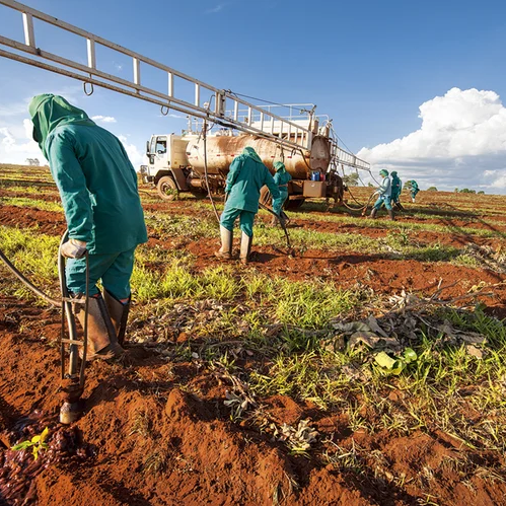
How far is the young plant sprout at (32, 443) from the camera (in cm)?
184.5
